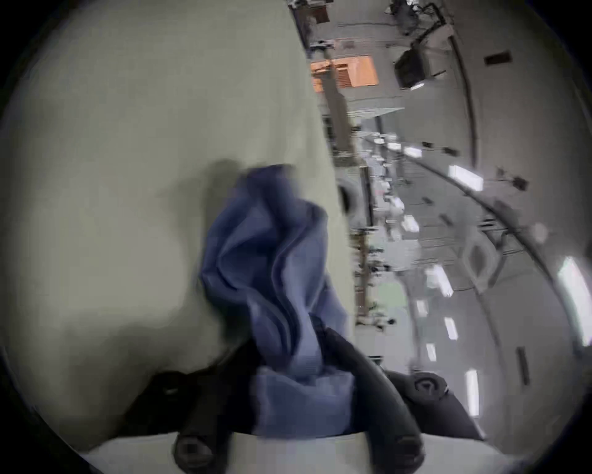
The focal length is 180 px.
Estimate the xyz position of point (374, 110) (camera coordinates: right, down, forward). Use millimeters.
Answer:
(2653, -4327, 4545)

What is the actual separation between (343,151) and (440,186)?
7.53 meters

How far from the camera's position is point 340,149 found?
136.5cm

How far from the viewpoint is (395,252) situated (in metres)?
6.25

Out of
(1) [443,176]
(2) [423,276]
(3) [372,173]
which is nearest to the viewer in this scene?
(3) [372,173]

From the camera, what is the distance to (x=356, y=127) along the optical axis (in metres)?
2.21

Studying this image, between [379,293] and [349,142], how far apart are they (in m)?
5.03

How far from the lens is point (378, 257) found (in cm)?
649.9

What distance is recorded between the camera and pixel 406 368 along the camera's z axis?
5109mm

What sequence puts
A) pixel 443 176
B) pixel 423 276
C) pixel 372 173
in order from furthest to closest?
pixel 423 276 > pixel 443 176 > pixel 372 173

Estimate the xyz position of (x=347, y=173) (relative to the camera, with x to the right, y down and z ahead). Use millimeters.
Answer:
(407, -513, 1302)

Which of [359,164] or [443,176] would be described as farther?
[443,176]

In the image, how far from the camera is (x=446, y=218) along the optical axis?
5889mm

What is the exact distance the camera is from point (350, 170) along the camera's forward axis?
1283mm

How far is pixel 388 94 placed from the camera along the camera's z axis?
388.6 cm

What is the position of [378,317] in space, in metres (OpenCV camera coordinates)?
(2.012, 1.974, 3.745)

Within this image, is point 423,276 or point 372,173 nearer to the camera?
point 372,173

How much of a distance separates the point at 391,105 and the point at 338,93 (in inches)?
209.82

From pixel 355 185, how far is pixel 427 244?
668.9 centimetres

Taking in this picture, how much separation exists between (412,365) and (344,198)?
26.907ft

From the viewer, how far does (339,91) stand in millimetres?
983

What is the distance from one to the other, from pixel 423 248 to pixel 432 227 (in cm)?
133.6
